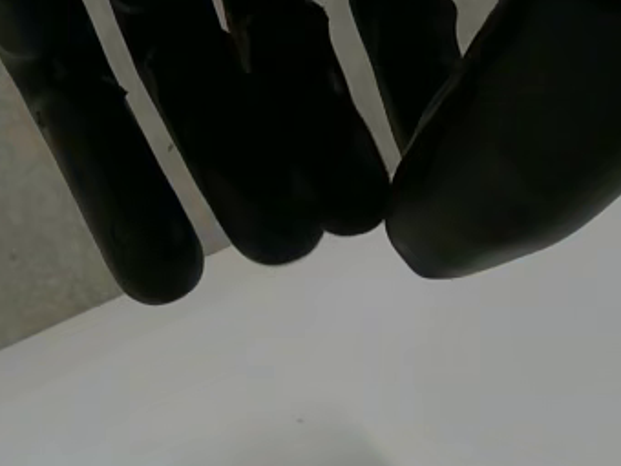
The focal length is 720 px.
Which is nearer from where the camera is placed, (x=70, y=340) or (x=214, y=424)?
(x=214, y=424)

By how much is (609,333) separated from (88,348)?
37.4cm

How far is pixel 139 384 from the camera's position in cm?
41.9

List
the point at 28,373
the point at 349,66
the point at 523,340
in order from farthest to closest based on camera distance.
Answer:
the point at 349,66, the point at 28,373, the point at 523,340

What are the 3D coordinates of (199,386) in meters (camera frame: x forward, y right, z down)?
(0.384, -0.059, 0.082)

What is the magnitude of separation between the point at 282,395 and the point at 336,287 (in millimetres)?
123

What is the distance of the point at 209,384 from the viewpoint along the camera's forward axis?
1.252 feet

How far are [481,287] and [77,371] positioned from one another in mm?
277

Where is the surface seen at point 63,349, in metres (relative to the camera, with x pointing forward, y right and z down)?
(0.542, -0.183, 0.088)

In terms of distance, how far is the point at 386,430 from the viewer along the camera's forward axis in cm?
27.3

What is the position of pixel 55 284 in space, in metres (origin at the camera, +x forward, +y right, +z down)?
(0.624, -0.215, 0.044)

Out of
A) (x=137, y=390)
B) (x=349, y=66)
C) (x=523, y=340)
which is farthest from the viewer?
(x=349, y=66)

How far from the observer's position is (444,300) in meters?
0.37

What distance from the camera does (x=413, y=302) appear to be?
382mm

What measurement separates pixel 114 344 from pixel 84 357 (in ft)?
0.07

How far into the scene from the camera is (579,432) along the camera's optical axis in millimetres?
228

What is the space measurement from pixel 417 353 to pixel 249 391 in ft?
0.29

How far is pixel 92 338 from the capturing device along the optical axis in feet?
1.77

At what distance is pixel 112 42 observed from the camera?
0.61 m

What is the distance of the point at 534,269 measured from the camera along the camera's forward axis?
0.36 m

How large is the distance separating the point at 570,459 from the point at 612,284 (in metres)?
0.12

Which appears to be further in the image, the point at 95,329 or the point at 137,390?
the point at 95,329

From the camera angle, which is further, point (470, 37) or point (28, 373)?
point (470, 37)
